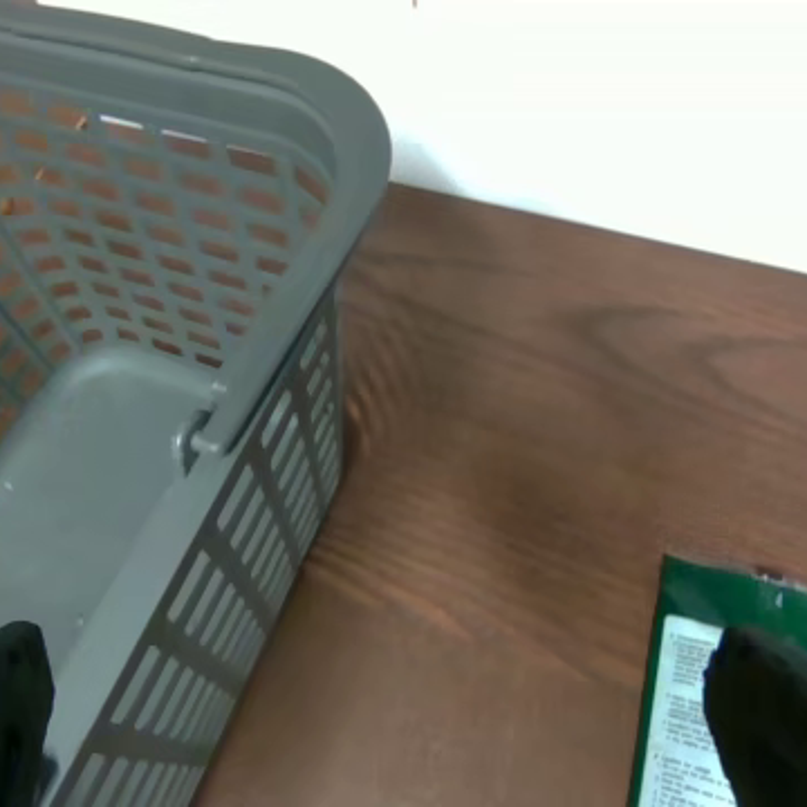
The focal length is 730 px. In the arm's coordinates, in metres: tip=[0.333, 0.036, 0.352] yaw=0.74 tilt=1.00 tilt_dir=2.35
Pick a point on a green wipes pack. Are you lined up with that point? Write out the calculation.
Green wipes pack: pixel (711, 597)
Where the gripper would land if lowered vertically: (407, 800)
Error right in the picture ≈ 0.187 m
Error up in the picture ≈ 0.110 m
Picture right, in the arm's axes = (cos(yaw), sin(yaw)) = (cos(0.74), sin(0.74)) = (0.738, 0.674)
Picture up, in the arm's axes = (-sin(yaw), cos(yaw)) = (-0.674, 0.738)
Move = error right × picture right + error up × picture up = 0.187 × (0.738, 0.674) + 0.110 × (-0.674, 0.738) = (0.064, 0.207) m
New position = tip + move = (0.333, 0.036) + (0.064, 0.207) = (0.397, 0.243) m
Length of the move = √(0.064² + 0.207²) = 0.217 m
Lined up (within 0.02 m)? 0.217 ≥ 0.02, so no
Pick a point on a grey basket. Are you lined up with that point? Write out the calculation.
Grey basket: pixel (14, 211)
Where the gripper would land if lowered vertically: (407, 800)
Error right in the picture ≈ -0.232 m
Error up in the picture ≈ 0.302 m
Picture right, in the arm's axes = (cos(yaw), sin(yaw)) = (cos(0.74), sin(0.74)) = (0.738, 0.674)
Picture up, in the arm's axes = (-sin(yaw), cos(yaw)) = (-0.674, 0.738)
Move = error right × picture right + error up × picture up = -0.232 × (0.738, 0.674) + 0.302 × (-0.674, 0.738) = (-0.375, 0.067) m
New position = tip + move = (0.333, 0.036) + (-0.375, 0.067) = (-0.042, 0.103) m
Length of the move = √((-0.375)² + 0.067²) = 0.381 m
Lined up (within 0.02 m)? 0.381 ≥ 0.02, so no
